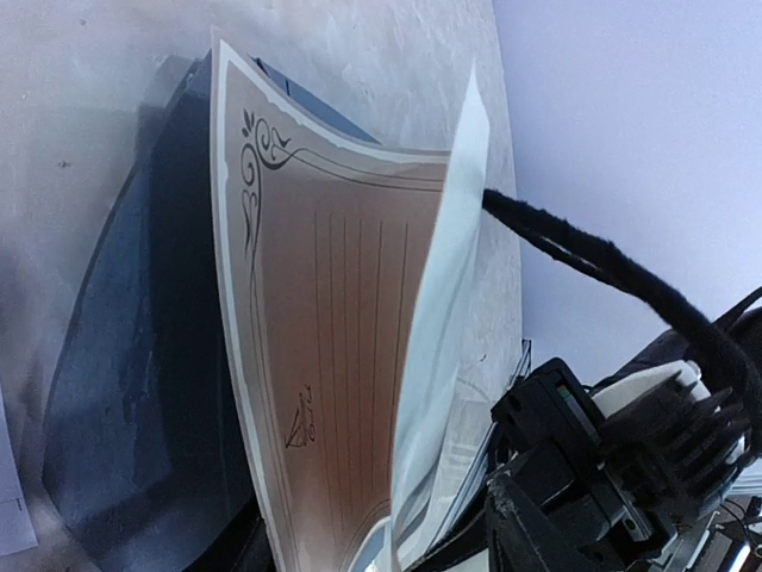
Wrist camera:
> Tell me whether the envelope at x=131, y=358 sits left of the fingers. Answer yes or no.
Yes
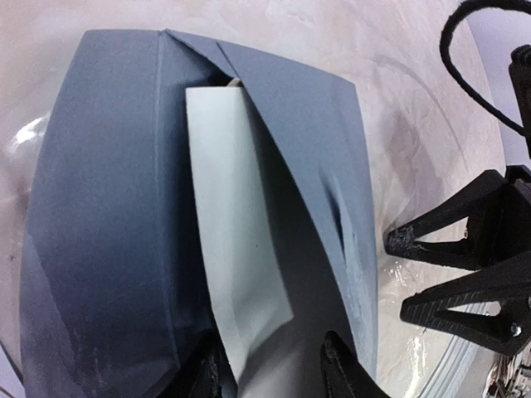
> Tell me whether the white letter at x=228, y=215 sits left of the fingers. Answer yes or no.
Yes
